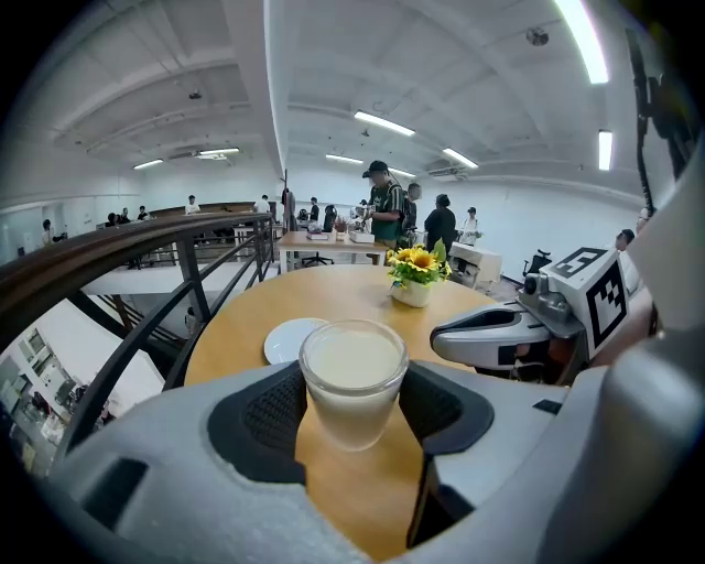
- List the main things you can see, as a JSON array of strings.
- ["glass of whitish liquid", "white plate", "round wooden table", "yellow flowers in a white pot", "gripper", "black and white marker cube", "railing", "people", "ceiling lights"]
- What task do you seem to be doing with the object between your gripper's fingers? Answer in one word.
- Grasping
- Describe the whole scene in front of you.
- A gripper's dark-padded fingers are around a glass of whitish liquid at a round wooden table, which also has a white plate and a pot of yellow flowers on it. A second gripper with a black and white marker cube is on the right, and a dark railing curves along the left. Behind the table, several people stand or sit in a large white room with bright ceiling lights.
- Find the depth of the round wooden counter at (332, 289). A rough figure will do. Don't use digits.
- fifty-six centimetres
